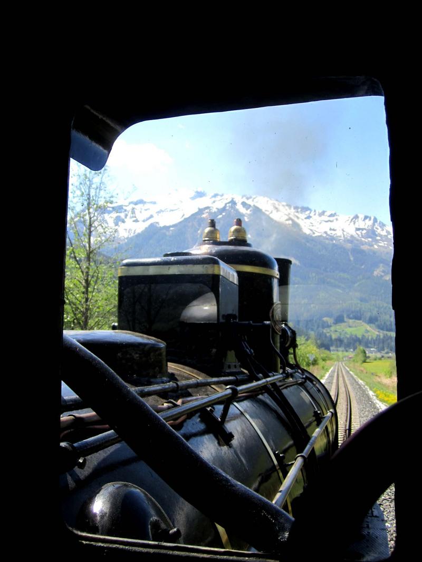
> the depth at the locomotive handrail at <167, 417>?
About 423 cm.
